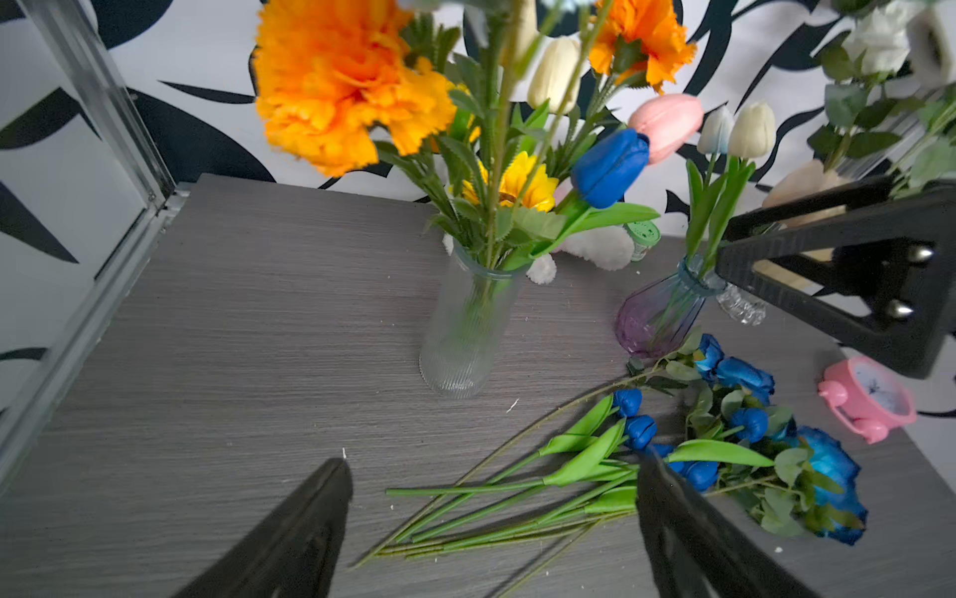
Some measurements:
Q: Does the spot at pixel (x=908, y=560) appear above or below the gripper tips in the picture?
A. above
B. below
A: B. below
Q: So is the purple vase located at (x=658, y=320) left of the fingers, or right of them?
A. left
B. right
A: B. right
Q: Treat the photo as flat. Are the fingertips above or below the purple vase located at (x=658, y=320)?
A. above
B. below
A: B. below
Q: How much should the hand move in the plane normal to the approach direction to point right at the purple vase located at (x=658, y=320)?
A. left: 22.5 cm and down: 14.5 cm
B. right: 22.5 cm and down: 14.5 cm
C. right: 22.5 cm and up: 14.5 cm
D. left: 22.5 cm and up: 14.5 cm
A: B. right: 22.5 cm and down: 14.5 cm
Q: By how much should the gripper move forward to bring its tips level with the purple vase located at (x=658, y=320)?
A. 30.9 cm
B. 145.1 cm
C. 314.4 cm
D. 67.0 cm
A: A. 30.9 cm
